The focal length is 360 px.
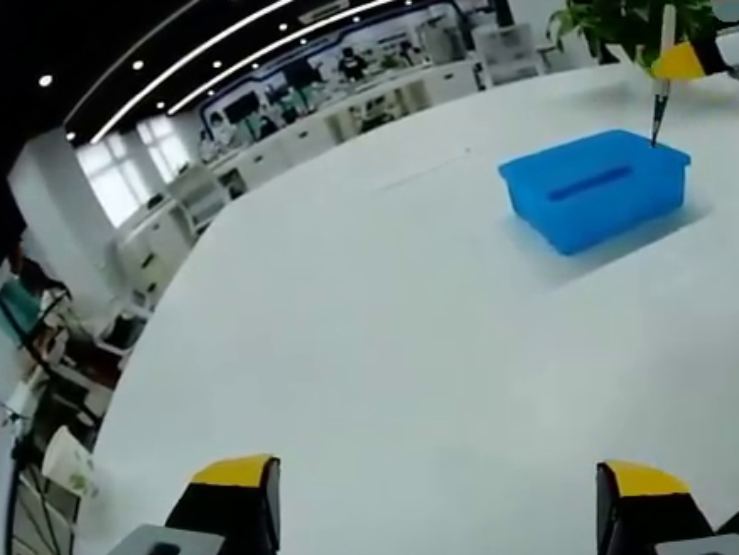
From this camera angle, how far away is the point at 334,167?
823mm

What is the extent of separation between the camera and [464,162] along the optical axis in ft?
1.71

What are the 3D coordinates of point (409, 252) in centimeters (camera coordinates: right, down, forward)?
(4.2, -2.7, 37.5)

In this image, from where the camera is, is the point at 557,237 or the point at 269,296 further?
the point at 269,296

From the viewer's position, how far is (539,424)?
0.562 feet

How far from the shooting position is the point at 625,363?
169 mm

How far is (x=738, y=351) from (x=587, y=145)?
0.27 m

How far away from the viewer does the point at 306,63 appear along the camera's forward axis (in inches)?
177.36

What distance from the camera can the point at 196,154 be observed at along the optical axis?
188.60 inches

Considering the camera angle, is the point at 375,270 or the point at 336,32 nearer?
the point at 375,270

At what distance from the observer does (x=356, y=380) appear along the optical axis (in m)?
0.26

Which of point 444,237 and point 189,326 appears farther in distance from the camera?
point 189,326

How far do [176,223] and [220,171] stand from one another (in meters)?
0.57

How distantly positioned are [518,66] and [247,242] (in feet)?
8.58

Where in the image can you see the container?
(598, 189)

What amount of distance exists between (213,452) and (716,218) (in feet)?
1.66

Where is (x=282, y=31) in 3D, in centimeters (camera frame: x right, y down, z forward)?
(-151.9, -367.7, 436.5)

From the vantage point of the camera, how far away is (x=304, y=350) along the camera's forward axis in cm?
32.2
